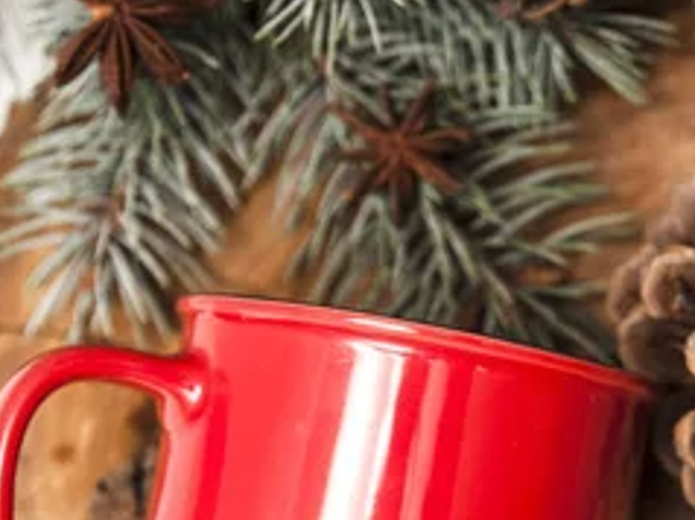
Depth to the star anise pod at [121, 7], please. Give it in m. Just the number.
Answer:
0.422
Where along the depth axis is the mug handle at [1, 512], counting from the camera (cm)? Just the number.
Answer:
40.2
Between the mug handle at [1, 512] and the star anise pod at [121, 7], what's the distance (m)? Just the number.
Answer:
0.095
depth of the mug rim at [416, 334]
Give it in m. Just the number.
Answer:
0.389
